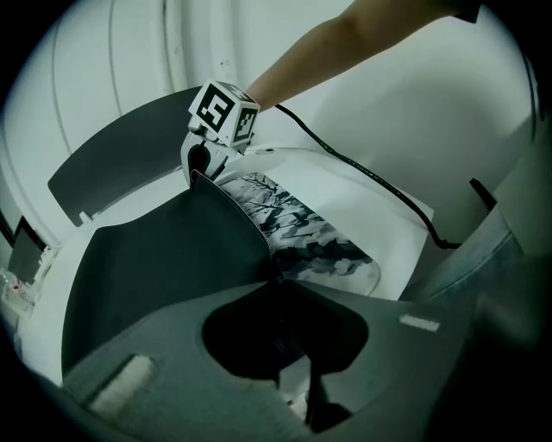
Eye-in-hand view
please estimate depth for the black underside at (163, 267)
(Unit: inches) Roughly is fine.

approximately 5 inches

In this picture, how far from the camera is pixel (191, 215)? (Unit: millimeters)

approximately 176 millimeters

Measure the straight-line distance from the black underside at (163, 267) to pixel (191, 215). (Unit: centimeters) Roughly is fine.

approximately 8 centimeters

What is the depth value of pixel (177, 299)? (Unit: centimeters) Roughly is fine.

approximately 10 centimeters

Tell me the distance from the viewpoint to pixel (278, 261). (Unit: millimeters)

approximately 136 millimeters

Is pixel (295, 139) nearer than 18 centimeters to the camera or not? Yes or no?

no

